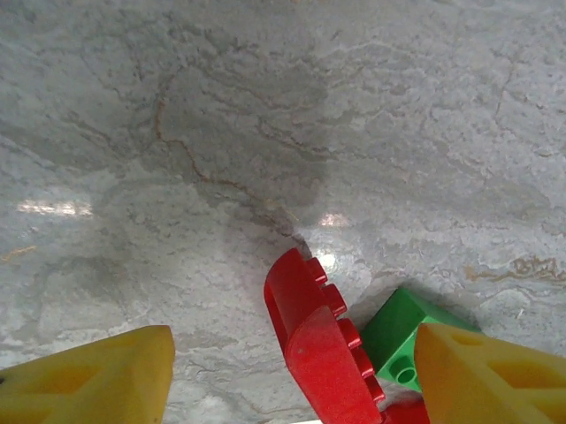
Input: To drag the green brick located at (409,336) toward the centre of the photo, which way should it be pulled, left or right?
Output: Left.
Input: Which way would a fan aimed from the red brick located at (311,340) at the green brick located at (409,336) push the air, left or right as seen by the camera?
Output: Right.
